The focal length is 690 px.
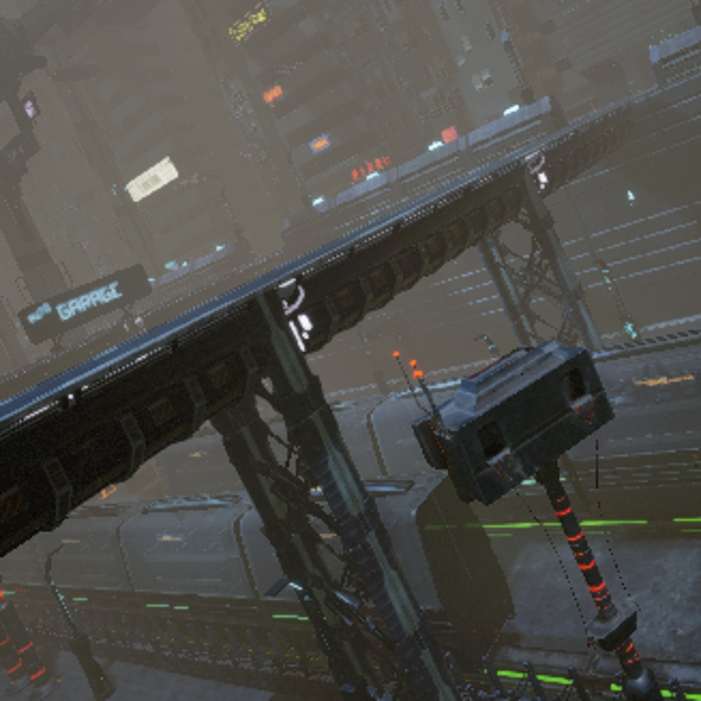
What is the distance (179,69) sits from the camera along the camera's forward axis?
7487 centimetres

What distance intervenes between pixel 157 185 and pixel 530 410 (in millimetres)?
73810

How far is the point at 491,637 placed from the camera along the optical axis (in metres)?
20.7

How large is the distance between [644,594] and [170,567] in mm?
19689

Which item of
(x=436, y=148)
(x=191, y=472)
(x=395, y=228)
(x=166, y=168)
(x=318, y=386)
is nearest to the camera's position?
(x=318, y=386)

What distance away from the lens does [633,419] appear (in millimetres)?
23947

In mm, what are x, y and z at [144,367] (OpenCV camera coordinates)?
(-3468, 181, 12403)

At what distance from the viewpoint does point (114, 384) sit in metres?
12.0

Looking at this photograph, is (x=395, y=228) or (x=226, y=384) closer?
(x=226, y=384)

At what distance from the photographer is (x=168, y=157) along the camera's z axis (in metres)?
73.9

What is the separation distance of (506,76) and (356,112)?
13.6 meters

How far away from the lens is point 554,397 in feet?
34.8

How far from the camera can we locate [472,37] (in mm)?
48673

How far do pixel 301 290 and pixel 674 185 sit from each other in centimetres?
2643

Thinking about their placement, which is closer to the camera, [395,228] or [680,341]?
[395,228]

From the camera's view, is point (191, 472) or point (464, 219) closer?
point (464, 219)

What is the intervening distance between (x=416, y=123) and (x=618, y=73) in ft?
57.6

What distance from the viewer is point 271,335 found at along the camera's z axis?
15131 millimetres

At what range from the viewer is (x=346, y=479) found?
15982mm

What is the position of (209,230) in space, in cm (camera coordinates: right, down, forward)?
(-1565, -1393, 7779)

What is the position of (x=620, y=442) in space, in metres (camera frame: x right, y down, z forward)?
(8.67, 2.82, 21.93)

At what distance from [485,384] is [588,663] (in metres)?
11.9

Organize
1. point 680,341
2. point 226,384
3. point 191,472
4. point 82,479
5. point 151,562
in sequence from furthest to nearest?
point 191,472 > point 151,562 > point 680,341 > point 226,384 > point 82,479
